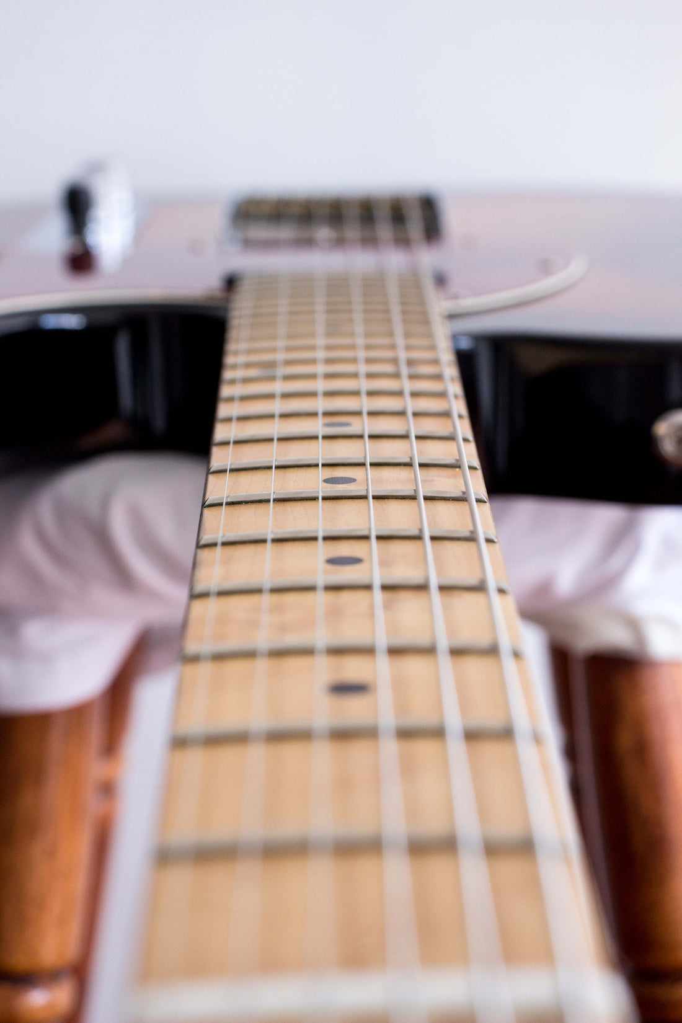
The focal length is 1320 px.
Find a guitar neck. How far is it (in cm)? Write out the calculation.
Location: (360, 701)
Endpoints: (324, 271), (385, 1018)
Size in the image = √((385 - 324)² + (1018 - 271)²) = 749 px
Physical size ≈ 16.3 cm
Depth = focal length · physical size / size in the image = 1320 · 16.3 / 749 = 28.7 cm
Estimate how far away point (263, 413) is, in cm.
43.8
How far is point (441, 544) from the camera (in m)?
0.349
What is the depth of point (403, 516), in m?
0.364
